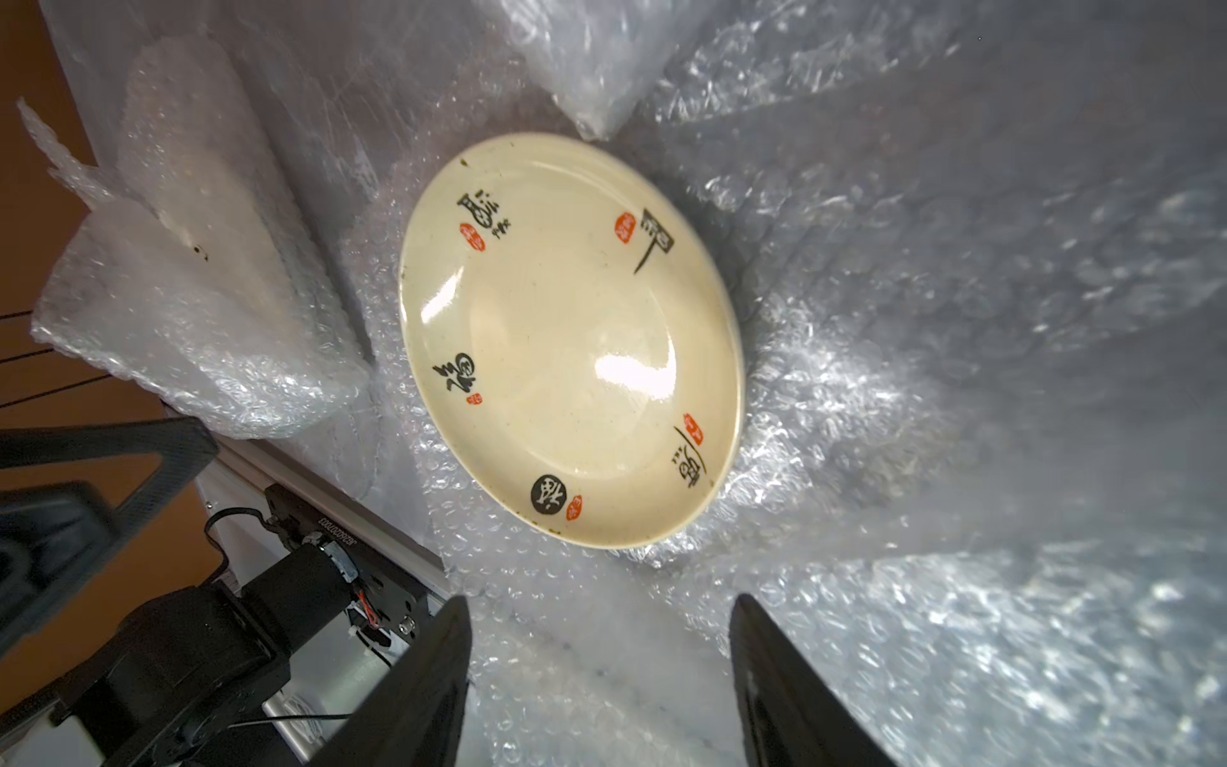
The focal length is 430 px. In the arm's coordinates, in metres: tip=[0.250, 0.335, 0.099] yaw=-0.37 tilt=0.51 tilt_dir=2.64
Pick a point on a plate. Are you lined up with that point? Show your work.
Plate: at (571, 339)
Going straight down, the gripper lands at: (702, 458)
Error right in the image ≈ -0.061 m
Error up in the image ≈ 0.028 m
Image right, in the arm's axes = (cos(yaw), sin(yaw)) = (cos(-0.37), sin(-0.37)) = (0.932, -0.362)
Image up, in the arm's axes = (-sin(yaw), cos(yaw)) = (0.362, 0.932)
Move = error right × image right + error up × image up = -0.061 × (0.932, -0.362) + 0.028 × (0.362, 0.932) = (-0.047, 0.048) m
Goal = tip + move = (0.250, 0.335) + (-0.047, 0.048) = (0.203, 0.383) m
Length of the move = √((-0.047)² + 0.048²) = 0.067 m
Lined up (within 0.02 m)? 0.067 ≥ 0.02, so no
